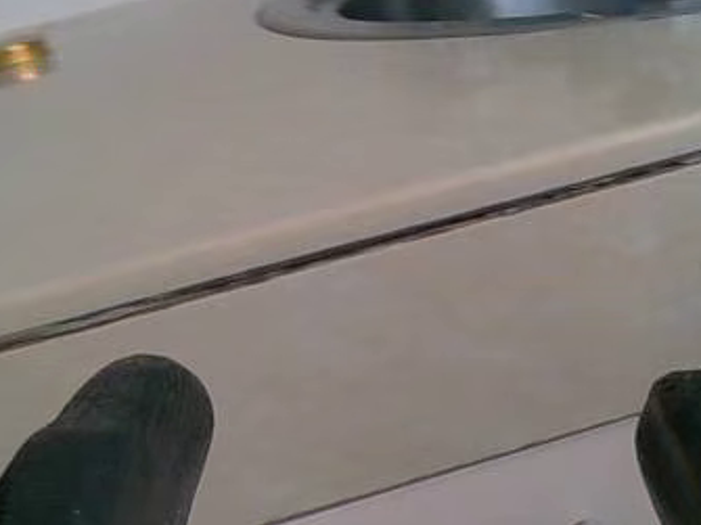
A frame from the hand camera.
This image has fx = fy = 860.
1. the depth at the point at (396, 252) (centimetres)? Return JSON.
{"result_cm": 20.7}
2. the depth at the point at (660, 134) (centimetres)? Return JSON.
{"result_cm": 21.2}
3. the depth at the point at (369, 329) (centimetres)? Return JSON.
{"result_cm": 21.4}
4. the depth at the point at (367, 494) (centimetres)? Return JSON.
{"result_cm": 23.8}
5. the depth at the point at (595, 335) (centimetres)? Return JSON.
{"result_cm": 22.8}
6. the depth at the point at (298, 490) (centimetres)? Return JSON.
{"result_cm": 23.1}
